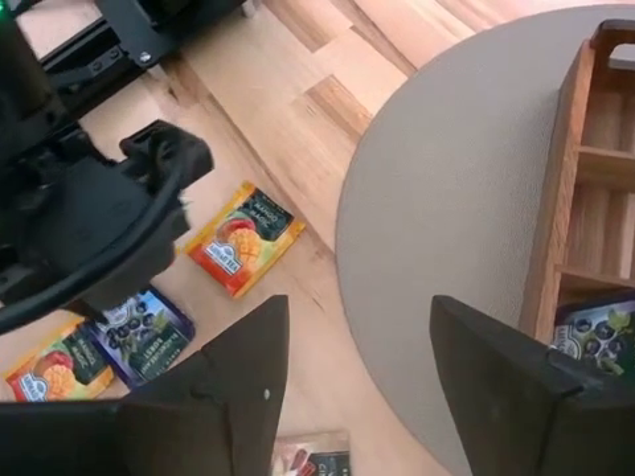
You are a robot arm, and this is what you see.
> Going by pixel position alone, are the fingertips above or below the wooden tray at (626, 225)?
Below.
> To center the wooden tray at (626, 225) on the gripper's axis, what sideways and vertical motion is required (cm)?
18.4 centimeters to the right, 3.1 centimeters down.
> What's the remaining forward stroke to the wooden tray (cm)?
16.4 centimeters.
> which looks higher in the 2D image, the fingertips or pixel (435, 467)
The fingertips.
